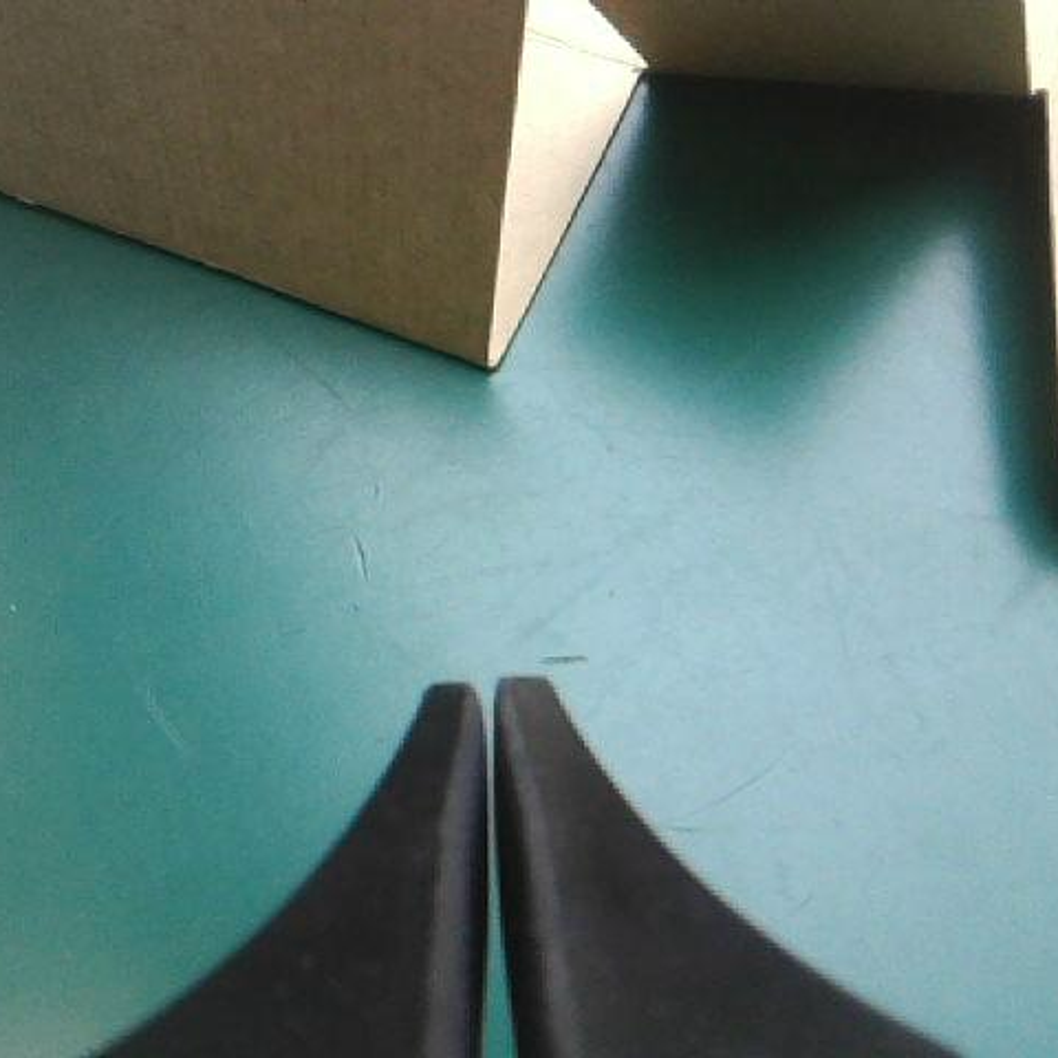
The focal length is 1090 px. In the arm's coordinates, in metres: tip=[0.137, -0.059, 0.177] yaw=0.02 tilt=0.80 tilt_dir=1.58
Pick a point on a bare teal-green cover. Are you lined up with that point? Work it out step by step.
Bare teal-green cover: pixel (111, 664)
Going straight down, the gripper lands at: (479, 866)
Error right in the image: about -0.080 m
Error up in the image: about 0.045 m
Image right, in the arm's axes = (cos(yaw), sin(yaw)) = (cos(0.02), sin(0.02)) = (1.000, 0.020)
Image up, in the arm's axes = (-sin(yaw), cos(yaw)) = (-0.020, 1.000)
Move = error right * image right + error up * image up = -0.080 * (1.000, 0.020) + 0.045 * (-0.020, 1.000) = (-0.081, 0.043) m
Target = tip + move = (0.137, -0.059) + (-0.081, 0.043) = (0.056, -0.016) m
Distance to move = sqrt((-0.081)^2 + 0.043^2) = 0.092 m
Lined up (within 0.02 m)? 0.092 >= 0.02, so no
